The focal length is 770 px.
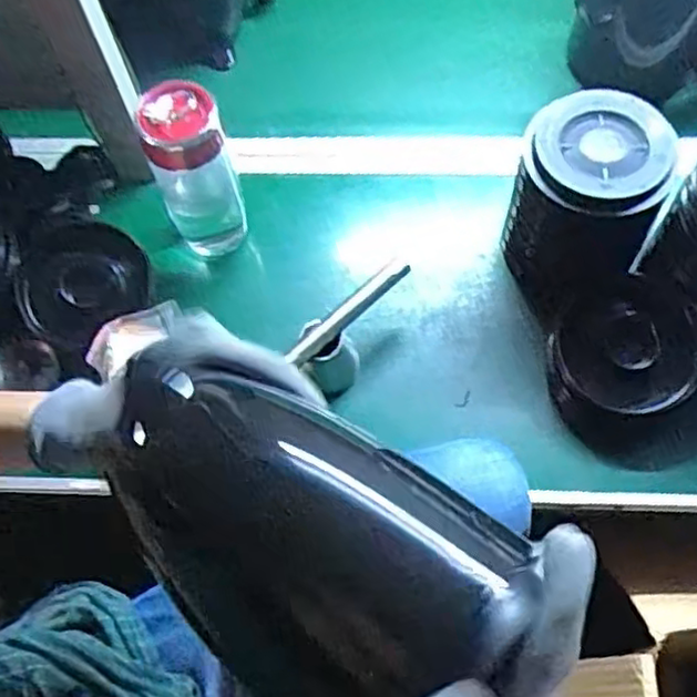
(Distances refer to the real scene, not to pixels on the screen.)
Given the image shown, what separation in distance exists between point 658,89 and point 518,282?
28.7cm

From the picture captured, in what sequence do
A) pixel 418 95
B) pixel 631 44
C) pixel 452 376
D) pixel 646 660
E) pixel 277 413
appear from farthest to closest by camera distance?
1. pixel 418 95
2. pixel 631 44
3. pixel 452 376
4. pixel 646 660
5. pixel 277 413

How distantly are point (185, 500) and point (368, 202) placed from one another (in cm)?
49.6

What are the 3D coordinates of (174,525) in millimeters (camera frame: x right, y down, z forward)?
(-84, 86, 372)

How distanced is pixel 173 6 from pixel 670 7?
51.0 centimetres

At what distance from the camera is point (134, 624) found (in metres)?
0.544

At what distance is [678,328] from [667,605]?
0.234m

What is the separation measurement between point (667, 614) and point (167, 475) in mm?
467

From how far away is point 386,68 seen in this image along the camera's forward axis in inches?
41.44

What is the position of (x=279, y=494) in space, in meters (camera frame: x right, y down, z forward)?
(-0.032, 0.068, 0.359)

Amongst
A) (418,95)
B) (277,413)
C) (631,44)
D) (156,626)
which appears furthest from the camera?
(418,95)

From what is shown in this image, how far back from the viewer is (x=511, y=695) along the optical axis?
296 mm

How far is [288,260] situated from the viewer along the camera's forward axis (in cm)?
82.4

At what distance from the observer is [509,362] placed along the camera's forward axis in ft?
2.301

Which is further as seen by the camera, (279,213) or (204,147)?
(279,213)

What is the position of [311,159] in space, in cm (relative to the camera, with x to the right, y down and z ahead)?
(-3.7, -18.9, 77.7)

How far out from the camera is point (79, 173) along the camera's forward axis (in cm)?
79.7

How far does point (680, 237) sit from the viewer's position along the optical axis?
661 mm

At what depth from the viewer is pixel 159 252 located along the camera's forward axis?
2.447 ft

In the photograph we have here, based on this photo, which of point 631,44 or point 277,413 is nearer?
point 277,413

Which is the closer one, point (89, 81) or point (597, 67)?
point (89, 81)

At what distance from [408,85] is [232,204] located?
0.464 metres

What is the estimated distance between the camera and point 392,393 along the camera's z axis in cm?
69.5
